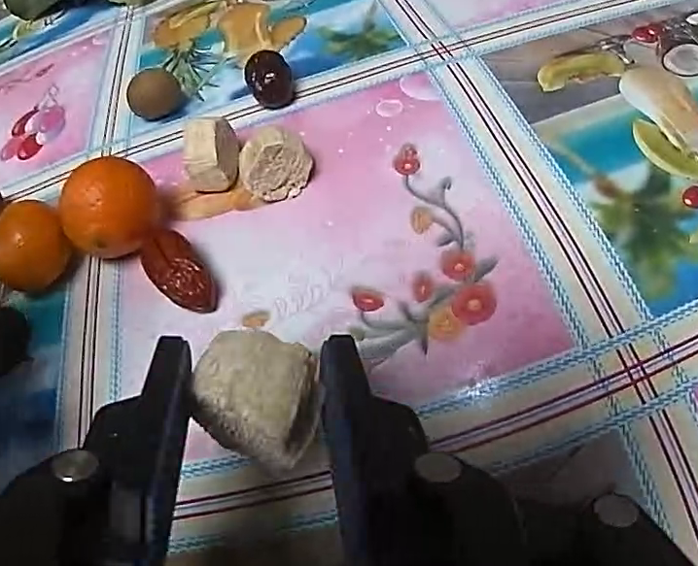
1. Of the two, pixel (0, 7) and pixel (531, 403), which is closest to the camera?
pixel (531, 403)
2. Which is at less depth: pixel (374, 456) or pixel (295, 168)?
Pixel (374, 456) is closest.
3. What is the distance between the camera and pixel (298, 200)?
About 18 cm from the camera.
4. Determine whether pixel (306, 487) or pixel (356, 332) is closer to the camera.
Pixel (306, 487) sits closer.
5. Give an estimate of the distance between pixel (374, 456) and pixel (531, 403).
approx 6 cm
